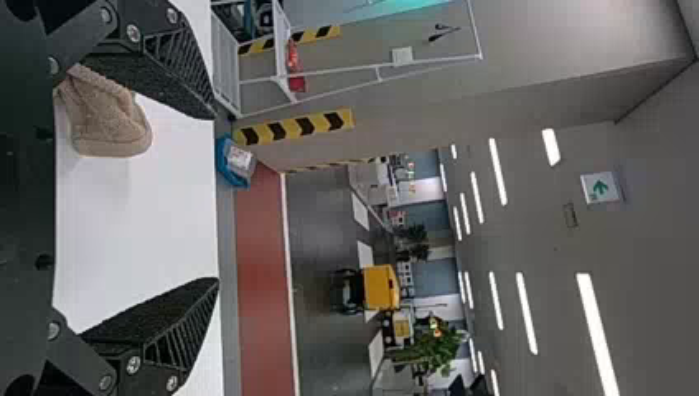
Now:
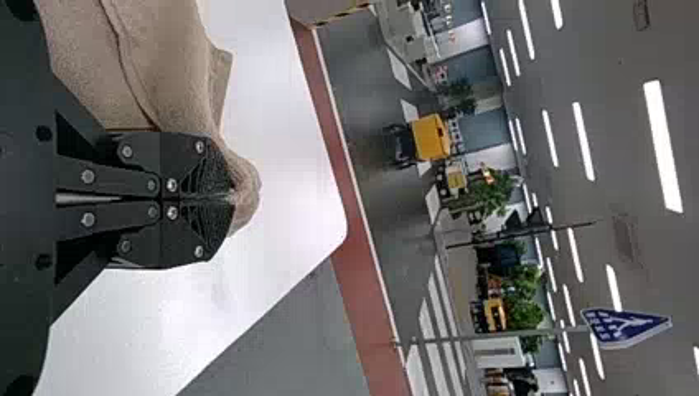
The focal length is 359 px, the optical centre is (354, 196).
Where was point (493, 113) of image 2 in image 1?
[445, 261]
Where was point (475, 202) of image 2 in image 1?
[419, 356]
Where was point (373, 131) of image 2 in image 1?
[323, 273]
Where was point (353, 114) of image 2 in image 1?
[306, 255]
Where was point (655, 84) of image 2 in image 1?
[586, 277]
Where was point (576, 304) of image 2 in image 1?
out of view
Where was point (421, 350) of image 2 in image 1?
out of view
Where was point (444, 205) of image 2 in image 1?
[387, 355]
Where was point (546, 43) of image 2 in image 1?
[493, 214]
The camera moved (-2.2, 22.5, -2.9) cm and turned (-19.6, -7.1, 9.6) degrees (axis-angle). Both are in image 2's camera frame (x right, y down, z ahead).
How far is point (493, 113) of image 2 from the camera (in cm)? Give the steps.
Same point in image 1: (445, 261)
Lens distortion: small
Without the rotation = (445, 261) rotated by (19.6, 7.1, -9.6) degrees = (494, 117)
Shift in y = 117 - 113 = 4 px, too small to triangulate
Estimated depth: about 1266.5 cm
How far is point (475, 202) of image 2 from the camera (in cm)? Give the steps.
Same point in image 1: (419, 356)
Lens distortion: small
Without the rotation = (419, 356) rotated by (19.6, 7.1, -9.6) degrees = (474, 211)
Shift in y = 211 - 202 = 9 px, too small to triangulate
Estimated depth: about 830.3 cm
